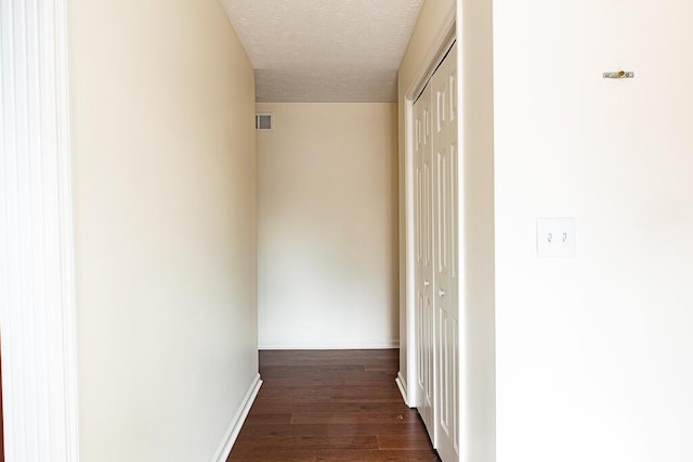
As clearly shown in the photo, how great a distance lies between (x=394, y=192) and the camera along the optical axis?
4.17 meters

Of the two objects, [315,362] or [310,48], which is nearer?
[310,48]

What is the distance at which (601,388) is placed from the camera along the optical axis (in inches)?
51.2

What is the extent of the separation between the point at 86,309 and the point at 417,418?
7.32ft

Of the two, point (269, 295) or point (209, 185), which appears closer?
point (209, 185)

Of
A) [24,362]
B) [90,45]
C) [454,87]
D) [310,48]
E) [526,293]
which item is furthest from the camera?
[310,48]

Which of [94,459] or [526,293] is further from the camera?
[526,293]

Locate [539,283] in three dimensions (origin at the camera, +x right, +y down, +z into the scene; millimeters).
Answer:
(622, 169, 1292)

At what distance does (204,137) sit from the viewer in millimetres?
1955

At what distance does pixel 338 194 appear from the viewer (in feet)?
13.7

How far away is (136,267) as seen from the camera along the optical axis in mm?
1280

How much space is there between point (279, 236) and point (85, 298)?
3167 mm

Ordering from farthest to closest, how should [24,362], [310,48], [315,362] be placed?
[315,362] > [310,48] > [24,362]

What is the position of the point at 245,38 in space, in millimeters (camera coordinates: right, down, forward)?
(-670, -1273, 2656)

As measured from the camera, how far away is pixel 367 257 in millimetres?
4199

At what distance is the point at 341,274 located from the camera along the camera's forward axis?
419 cm

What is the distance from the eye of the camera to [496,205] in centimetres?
128

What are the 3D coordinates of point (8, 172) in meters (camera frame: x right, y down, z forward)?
(-0.72, -0.12, 0.86)

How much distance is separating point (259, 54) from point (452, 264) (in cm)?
212

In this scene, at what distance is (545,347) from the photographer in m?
1.30

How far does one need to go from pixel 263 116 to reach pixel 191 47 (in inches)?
93.2

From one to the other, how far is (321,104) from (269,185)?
3.25ft

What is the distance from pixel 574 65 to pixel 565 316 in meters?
0.80
